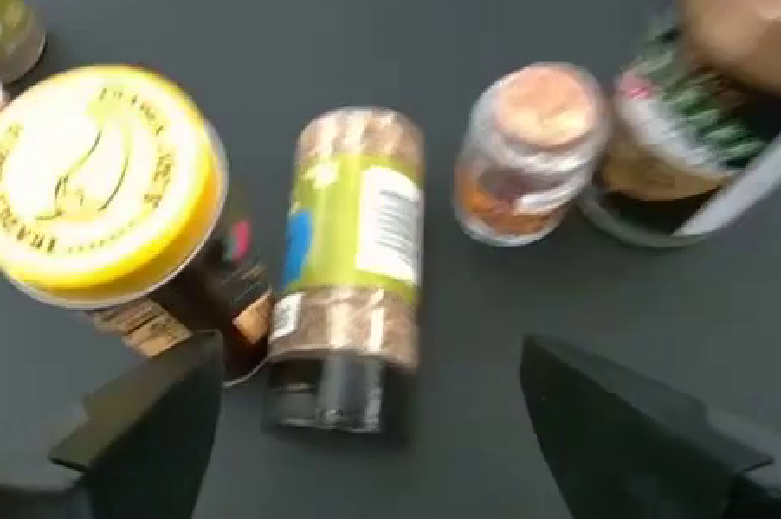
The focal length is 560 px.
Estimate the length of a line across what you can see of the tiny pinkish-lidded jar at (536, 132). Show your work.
Physical span: about 6.6 cm
Opposite edges: (492, 244), (564, 62)
Span in the image = sqrt((564 - 492)^2 + (244 - 62)^2) = 196 px
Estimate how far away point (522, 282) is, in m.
0.209
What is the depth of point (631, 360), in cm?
19.5
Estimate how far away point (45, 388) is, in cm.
20.9
